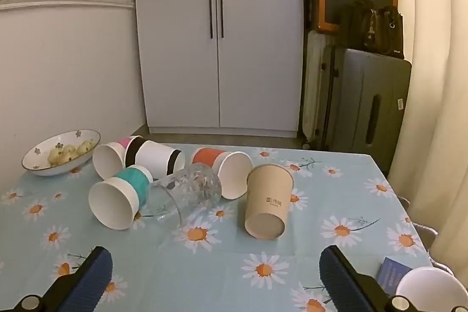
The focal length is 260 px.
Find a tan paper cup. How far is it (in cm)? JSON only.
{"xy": [270, 180], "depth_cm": 33.7}
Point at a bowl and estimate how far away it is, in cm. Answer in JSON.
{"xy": [35, 161], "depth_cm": 52.0}
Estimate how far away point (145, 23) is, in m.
1.36
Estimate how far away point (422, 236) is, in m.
0.83
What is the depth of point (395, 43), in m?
0.79
